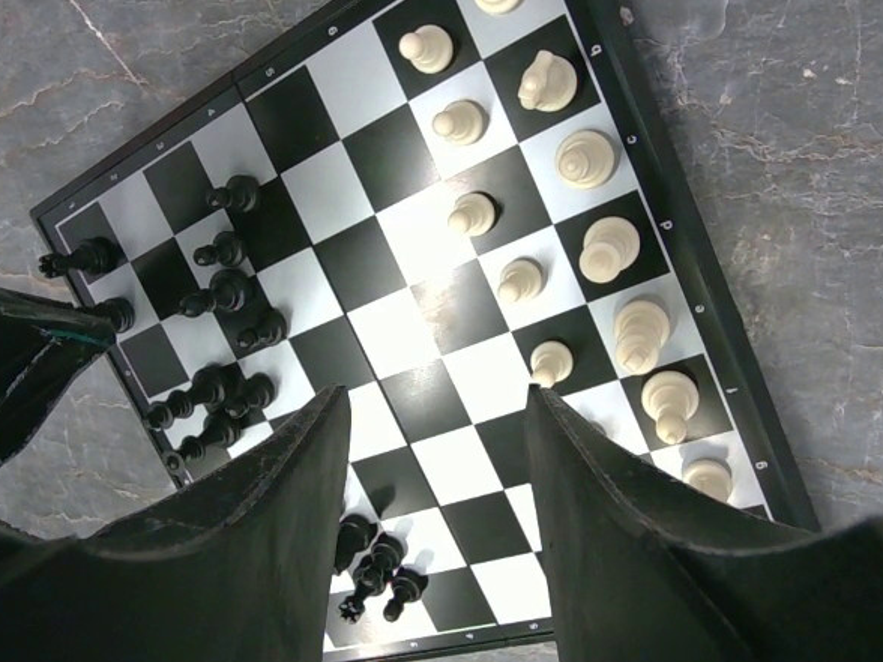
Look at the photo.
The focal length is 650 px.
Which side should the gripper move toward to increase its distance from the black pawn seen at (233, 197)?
Right.
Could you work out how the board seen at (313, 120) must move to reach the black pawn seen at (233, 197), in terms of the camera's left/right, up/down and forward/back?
Left by 3.6 cm, down by 2.7 cm, forward by 1.4 cm.
